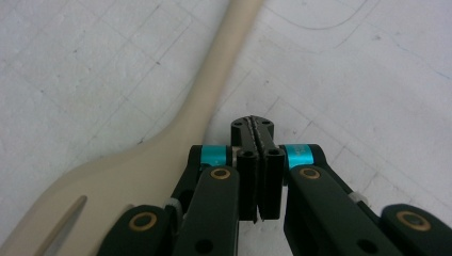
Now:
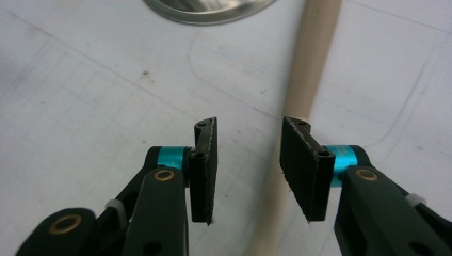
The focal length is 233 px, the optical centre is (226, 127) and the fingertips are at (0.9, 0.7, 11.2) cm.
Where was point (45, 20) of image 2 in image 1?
out of view
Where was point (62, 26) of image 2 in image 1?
out of view
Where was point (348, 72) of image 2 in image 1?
out of view
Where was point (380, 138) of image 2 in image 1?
[340, 21]
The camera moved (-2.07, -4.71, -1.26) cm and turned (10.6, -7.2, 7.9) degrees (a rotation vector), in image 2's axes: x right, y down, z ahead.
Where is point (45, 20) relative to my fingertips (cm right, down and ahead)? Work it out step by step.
Same point in image 1: out of view, so can't triangulate
Depth ≈ 20.9 cm
Right of the camera ≈ -16.4 cm
Down from the camera ≈ -9.7 cm
From the fingertips = (right, down, depth) - fingertips = (-16.4, -9.7, 20.9) - (0.9, 0.7, 11.2) = (-17.3, -10.4, 9.7) cm
Between the fingers? no
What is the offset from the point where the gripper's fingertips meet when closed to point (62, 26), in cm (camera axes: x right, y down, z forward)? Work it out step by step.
Same point in image 1: out of view, so can't triangulate
Depth ≈ 20.3 cm
Right of the camera ≈ -14.5 cm
Down from the camera ≈ -8.9 cm
From the fingertips = (right, down, depth) - fingertips = (-14.5, -8.9, 20.3) - (0.9, 0.7, 11.2) = (-15.4, -9.6, 9.1) cm
Between the fingers? no
